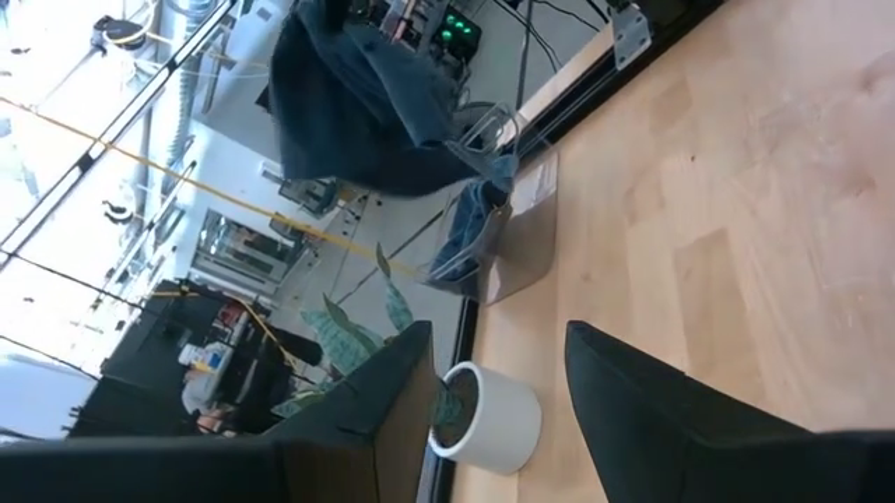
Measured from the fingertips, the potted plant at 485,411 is 32.3 centimeters away.
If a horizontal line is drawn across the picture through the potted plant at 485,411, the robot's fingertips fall above it.
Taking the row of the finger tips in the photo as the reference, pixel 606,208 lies above it.
